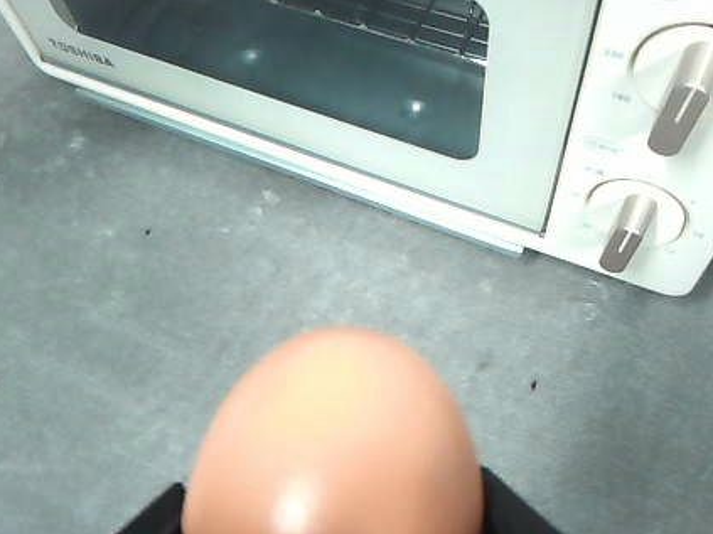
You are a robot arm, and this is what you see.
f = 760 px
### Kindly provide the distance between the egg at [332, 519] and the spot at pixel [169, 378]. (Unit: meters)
about 0.297 m

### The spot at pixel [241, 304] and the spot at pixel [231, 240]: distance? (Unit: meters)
about 0.039 m

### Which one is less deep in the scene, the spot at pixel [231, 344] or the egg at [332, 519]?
the egg at [332, 519]

